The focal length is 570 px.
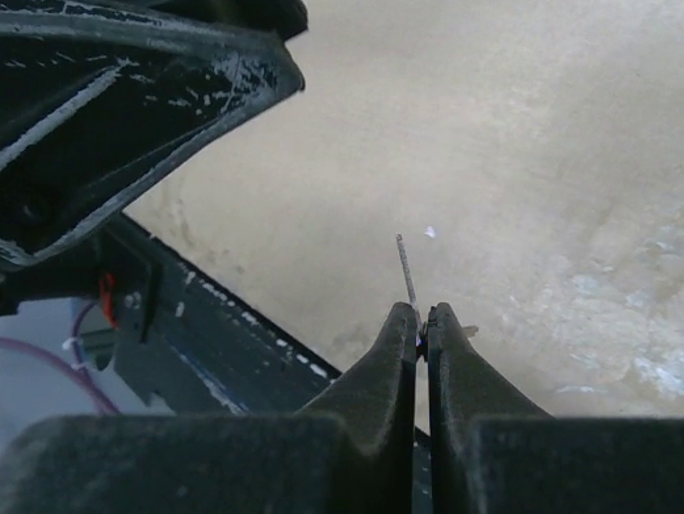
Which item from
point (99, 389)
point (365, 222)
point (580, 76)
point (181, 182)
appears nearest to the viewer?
point (580, 76)

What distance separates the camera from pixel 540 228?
232 millimetres

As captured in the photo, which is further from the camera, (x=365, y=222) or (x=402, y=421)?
(x=365, y=222)

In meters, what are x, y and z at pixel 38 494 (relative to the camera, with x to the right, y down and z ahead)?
(-0.017, 0.013, 0.035)

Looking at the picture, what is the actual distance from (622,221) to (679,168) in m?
0.028

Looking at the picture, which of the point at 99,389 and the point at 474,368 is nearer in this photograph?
the point at 474,368

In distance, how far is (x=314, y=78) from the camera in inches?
13.03

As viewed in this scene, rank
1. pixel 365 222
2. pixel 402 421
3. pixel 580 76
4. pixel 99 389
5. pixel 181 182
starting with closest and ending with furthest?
pixel 402 421
pixel 580 76
pixel 365 222
pixel 181 182
pixel 99 389

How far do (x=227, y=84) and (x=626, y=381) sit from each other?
0.586 ft

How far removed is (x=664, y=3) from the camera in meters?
0.190

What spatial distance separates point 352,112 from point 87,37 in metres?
0.203

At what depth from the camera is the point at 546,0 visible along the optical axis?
22.4cm

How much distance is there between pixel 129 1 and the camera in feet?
0.419

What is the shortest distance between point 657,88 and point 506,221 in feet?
0.265

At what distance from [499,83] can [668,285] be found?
0.112m

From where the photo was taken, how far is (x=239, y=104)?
13.5 centimetres

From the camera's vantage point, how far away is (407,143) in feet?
0.928

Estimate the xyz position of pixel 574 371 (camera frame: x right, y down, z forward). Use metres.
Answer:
(0.096, 0.047, 0.224)

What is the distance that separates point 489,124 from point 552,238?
5.9cm

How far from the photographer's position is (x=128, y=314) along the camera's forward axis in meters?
0.495

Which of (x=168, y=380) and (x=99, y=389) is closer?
(x=168, y=380)

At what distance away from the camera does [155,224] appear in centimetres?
47.6

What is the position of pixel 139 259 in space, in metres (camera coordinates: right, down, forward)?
(-0.155, 0.002, 0.473)
